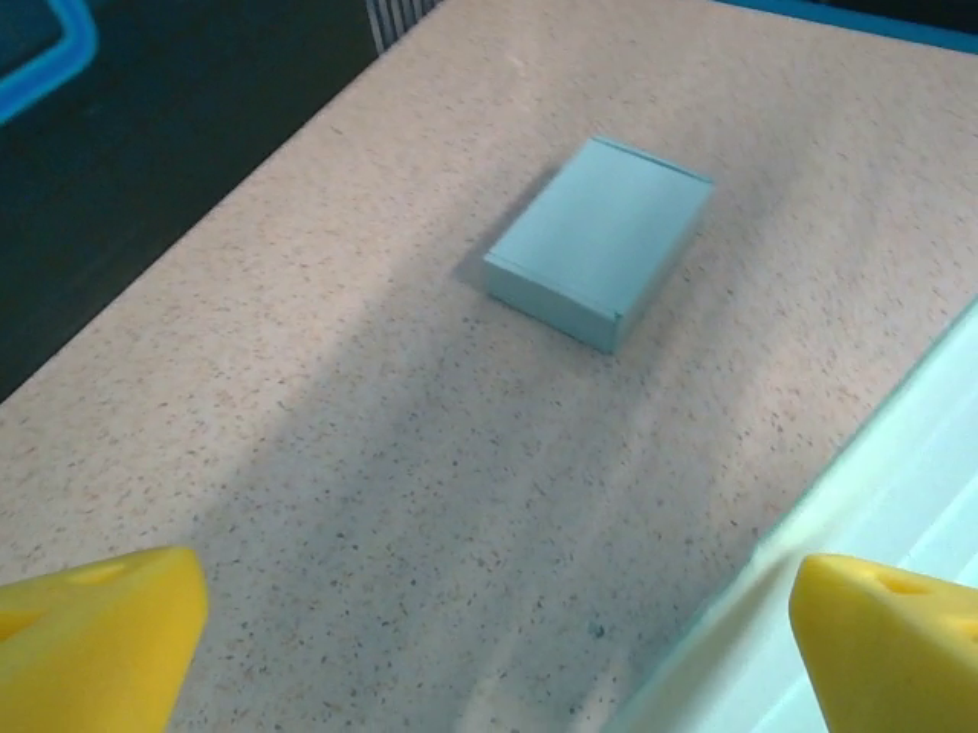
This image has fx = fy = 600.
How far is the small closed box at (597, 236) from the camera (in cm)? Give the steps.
Real size ≈ 10.9 cm
Edges: (535, 197), (663, 277)
Size in pixels = √((663 - 535)² + (277 - 197)²) = 151 px
Distance = focal length · real size / size in pixels = 600 · 10.9 / 151 = 43.3 cm
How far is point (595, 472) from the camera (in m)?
0.362
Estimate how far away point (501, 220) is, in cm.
48.1
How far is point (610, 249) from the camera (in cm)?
40.2
